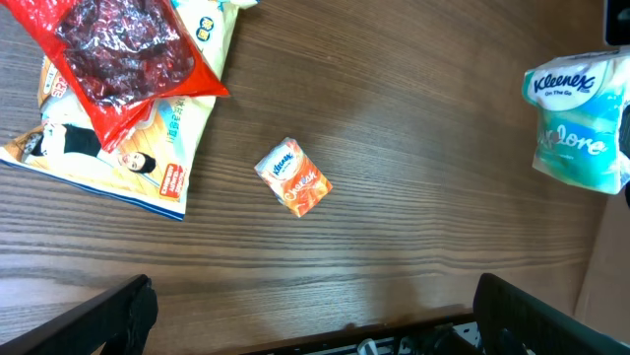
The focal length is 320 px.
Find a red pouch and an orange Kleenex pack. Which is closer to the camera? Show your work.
Red pouch: at (116, 44), depth ≈ 22.2 cm
Orange Kleenex pack: at (287, 171), depth ≈ 32.9 cm
Compare the depths: 22.2 < 32.9
Answer: red pouch
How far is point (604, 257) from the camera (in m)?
0.77
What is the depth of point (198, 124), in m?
0.28
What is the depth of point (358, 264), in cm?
43.5
